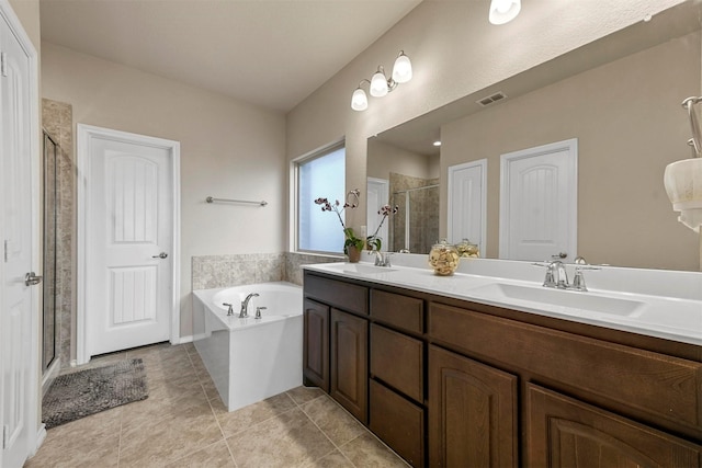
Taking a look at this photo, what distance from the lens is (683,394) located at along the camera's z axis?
619 millimetres

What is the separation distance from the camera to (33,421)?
1335mm

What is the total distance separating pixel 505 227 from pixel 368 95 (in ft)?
4.84

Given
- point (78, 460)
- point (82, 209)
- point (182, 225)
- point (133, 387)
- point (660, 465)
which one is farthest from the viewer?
point (182, 225)

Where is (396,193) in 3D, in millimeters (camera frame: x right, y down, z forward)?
(326, -291, 2045)

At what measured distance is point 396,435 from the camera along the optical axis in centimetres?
131

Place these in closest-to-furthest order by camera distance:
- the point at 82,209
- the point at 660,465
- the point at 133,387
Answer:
the point at 660,465 → the point at 133,387 → the point at 82,209

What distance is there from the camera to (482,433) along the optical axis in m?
0.98

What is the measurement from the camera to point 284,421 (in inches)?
63.8

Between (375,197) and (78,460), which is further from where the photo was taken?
(375,197)

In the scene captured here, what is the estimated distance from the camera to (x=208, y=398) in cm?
183

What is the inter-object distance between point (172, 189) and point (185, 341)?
4.79 feet

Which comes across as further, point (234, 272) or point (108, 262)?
point (234, 272)

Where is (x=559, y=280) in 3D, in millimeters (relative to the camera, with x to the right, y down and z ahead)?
(831, 183, 1136)

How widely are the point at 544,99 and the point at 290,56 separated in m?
1.93

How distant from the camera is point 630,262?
41.7 inches

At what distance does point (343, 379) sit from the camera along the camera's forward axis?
1628mm

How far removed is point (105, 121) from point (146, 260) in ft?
4.03

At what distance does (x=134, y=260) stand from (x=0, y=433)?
1.74 meters

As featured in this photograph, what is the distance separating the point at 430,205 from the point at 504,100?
666 mm

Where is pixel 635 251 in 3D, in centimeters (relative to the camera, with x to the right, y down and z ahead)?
(104, 6, 105)

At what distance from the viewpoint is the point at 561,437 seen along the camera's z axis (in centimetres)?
79

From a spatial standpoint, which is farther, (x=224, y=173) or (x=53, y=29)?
(x=224, y=173)
